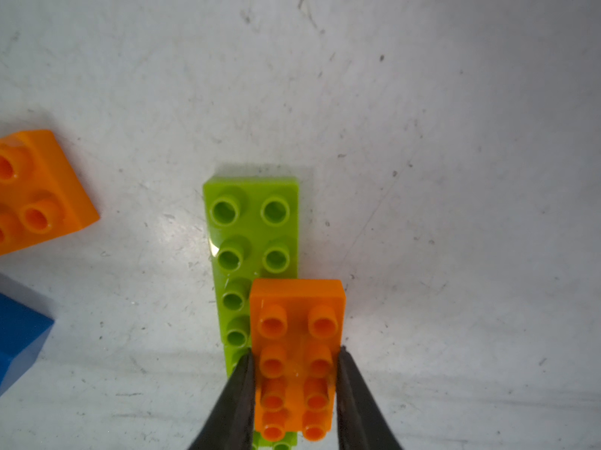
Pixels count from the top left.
(1) If I drag the lime-green brick at (252, 207) straight away from the orange brick at (17, 200), which way does it move in the image, right or left?
Solution: right
(2) If this camera image were flipped horizontally once, which side of the lime-green brick at (252, 207) would the orange brick at (17, 200) be on: right or left?
Solution: right
(3) Would nudging the blue brick at (7, 338) a little to the left in the camera's view make the gap between the blue brick at (7, 338) and the gripper smaller or larger?
Solution: larger
(4) Scanning the camera image from right to left, does the blue brick at (7, 338) show up earlier than the gripper?
Solution: no
